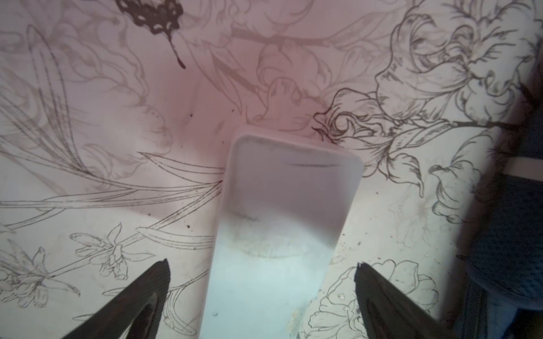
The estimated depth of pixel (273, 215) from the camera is 9.5 centimeters.
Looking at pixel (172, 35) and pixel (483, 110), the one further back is pixel (483, 110).
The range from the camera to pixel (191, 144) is 10.3 centimeters.
